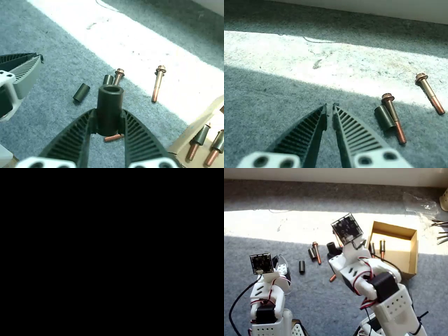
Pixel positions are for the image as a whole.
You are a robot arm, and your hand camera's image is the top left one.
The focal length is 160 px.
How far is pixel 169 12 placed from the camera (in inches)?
15.16

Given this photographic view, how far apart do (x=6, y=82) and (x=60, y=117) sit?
0.512 ft

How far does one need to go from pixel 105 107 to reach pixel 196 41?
0.329m

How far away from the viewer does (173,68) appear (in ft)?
1.085

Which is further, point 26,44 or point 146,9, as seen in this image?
point 146,9

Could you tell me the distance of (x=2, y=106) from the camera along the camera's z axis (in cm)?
15.2

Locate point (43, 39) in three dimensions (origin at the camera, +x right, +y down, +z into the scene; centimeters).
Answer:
(-16.1, -10.0, 35.2)

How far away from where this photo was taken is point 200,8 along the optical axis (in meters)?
0.390

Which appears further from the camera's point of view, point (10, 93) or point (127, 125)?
point (10, 93)

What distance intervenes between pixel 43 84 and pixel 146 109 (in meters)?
0.206

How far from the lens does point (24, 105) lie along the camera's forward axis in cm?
29.8

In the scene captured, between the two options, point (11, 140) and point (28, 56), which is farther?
point (11, 140)

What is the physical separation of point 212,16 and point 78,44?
329 mm

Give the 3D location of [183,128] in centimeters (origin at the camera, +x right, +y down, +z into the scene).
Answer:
(12.3, 8.0, 28.7)

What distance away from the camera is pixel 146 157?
0.077 meters

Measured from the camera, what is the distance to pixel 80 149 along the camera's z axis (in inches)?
3.15

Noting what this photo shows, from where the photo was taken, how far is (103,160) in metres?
0.266
